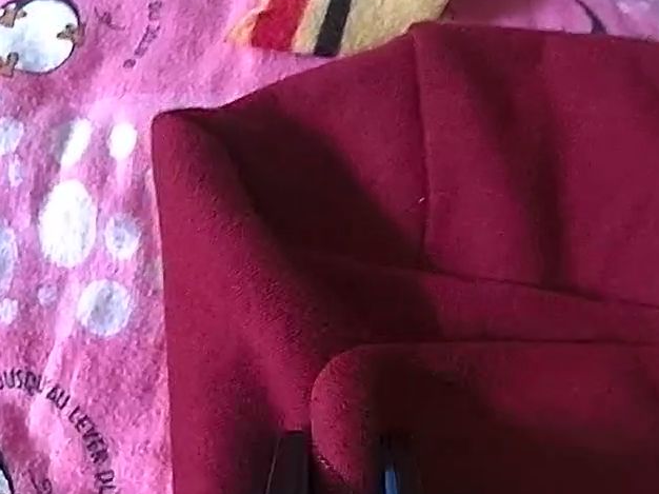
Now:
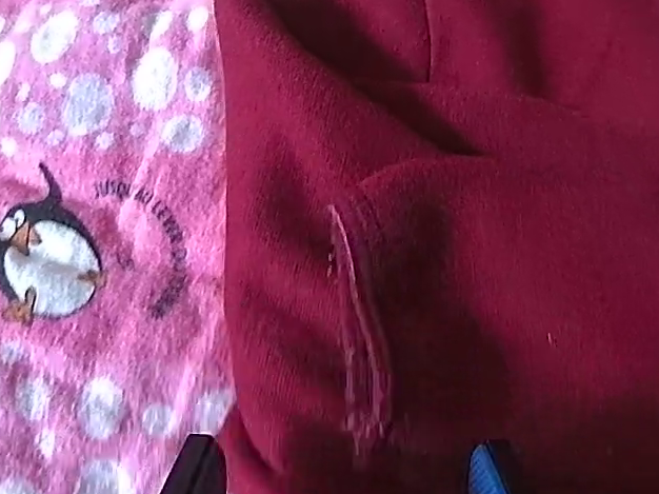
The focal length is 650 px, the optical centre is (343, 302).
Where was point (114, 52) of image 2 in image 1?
[15, 183]
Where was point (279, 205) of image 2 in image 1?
[230, 471]
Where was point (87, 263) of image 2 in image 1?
out of view
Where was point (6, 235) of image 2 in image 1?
out of view
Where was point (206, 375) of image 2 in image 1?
out of view
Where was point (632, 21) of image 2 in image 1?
out of view
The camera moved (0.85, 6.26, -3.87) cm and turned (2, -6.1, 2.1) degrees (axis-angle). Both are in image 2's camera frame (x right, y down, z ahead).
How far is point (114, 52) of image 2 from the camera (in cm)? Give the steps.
Same point in image 1: (15, 183)
Lens distortion: too large to triangulate
Depth ≈ 20.1 cm
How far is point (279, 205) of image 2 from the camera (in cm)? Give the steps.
Same point in image 1: (230, 471)
Lens distortion: small
With the camera's turn undone = (230, 471) rotated by (-2, 6.1, -2.1) degrees = (306, 496)
Parallax in y = 496 - 205 = 291 px
Pixels from centre = 496 - 302 = 194 px
Depth = (focal length * move down - pixels from centre * move ahead) / parallax = (650 * 6.26 - 194 * (-3.87)) / 291 = (4069 - (-750.78)) / 291 = 4819.78 / 291 = 16.6 cm
